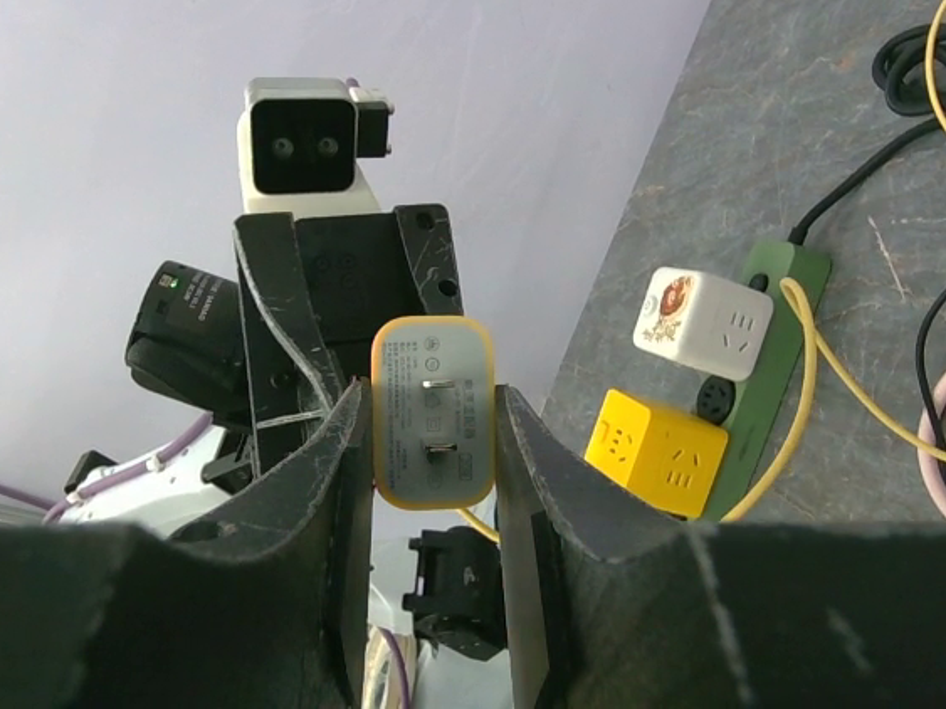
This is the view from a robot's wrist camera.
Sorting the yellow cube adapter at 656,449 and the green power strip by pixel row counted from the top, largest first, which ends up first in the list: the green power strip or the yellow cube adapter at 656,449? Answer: the yellow cube adapter
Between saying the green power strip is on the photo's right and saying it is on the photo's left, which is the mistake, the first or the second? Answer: the second
